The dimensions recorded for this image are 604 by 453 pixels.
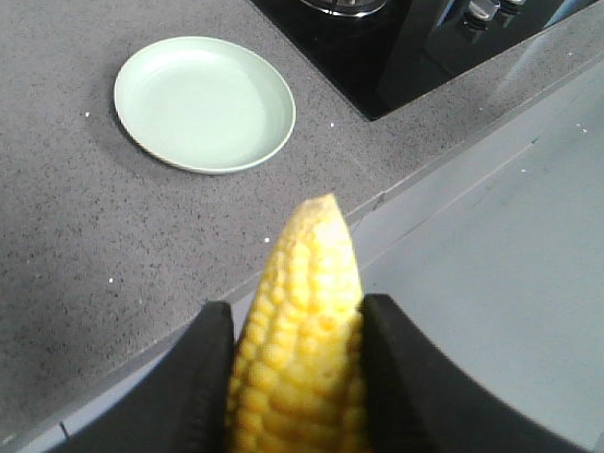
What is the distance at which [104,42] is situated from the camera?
63.3 cm

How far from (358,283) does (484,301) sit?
1.629 m

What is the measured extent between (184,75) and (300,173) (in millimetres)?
181

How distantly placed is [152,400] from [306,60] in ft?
2.207

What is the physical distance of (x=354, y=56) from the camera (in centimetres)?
72.6

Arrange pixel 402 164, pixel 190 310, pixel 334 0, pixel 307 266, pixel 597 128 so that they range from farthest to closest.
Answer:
pixel 597 128, pixel 334 0, pixel 402 164, pixel 190 310, pixel 307 266

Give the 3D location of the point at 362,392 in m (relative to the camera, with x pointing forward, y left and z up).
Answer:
(0.081, -0.009, -0.024)

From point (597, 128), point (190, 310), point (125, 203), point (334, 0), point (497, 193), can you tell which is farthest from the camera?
point (597, 128)

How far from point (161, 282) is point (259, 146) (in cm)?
19.0

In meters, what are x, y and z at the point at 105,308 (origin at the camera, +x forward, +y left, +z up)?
(0.471, 0.169, -0.070)

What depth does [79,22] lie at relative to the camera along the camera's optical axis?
639 millimetres

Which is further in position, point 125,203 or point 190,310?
point 125,203

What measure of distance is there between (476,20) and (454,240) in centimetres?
99.2

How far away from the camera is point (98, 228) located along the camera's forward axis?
0.508 m

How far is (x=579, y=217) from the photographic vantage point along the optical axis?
1.934 metres

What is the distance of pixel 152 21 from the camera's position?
67.2 cm

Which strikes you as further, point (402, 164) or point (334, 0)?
point (334, 0)

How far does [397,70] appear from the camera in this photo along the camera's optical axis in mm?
733

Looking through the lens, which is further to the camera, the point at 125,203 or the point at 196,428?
the point at 125,203

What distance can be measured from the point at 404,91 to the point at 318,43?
0.133 metres

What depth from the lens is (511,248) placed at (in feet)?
5.839

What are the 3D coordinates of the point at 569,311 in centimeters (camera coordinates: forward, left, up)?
(170.5, -82.5, -26.1)

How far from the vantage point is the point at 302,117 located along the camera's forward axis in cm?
64.9
